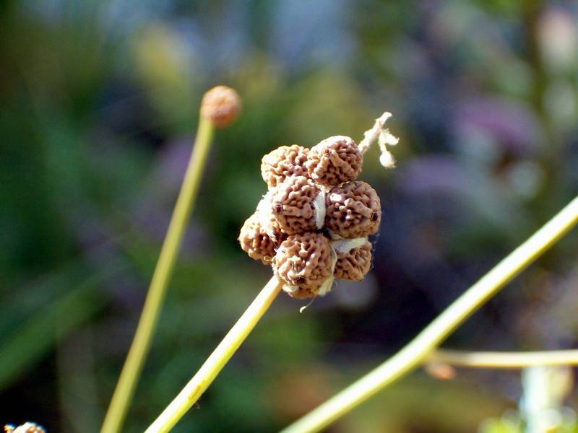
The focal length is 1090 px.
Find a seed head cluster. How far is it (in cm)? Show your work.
Pixel: (313, 216)
Endpoints: (302, 297), (326, 138)
Size in pixels = √((326 - 302)² + (297 - 138)²) = 161 px
Real size ≈ 1.3 cm
Depth = focal length · real size / size in pixels = 1090 · 1.3 / 161 = 8.8 cm
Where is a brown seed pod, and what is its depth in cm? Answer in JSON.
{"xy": [305, 265], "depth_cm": 8.6}
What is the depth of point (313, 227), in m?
0.090
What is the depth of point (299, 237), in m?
0.090
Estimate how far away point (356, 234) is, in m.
0.090
